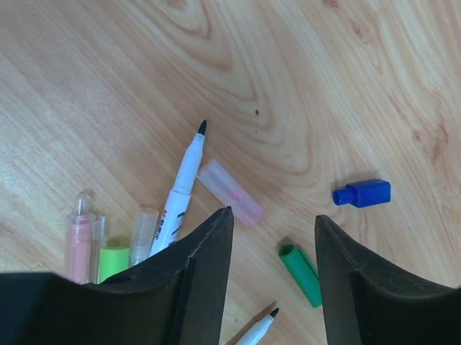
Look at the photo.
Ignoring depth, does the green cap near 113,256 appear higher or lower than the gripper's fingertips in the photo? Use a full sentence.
In the photo, the green cap near 113,256 appears lower than the gripper's fingertips.

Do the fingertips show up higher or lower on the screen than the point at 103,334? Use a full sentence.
In the shot, the fingertips appear higher than the point at 103,334.

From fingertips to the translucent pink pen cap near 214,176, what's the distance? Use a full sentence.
The translucent pink pen cap near 214,176 sits 36 mm from the gripper's fingertips.

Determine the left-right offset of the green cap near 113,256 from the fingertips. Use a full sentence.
The horizontal offset in the image from the tool tip to the green cap near 113,256 is 71 mm left.

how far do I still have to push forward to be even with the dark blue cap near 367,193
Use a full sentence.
Along where the gripper points, the separation between its tips and the dark blue cap near 367,193 is 33 mm.

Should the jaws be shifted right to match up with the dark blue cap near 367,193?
Yes

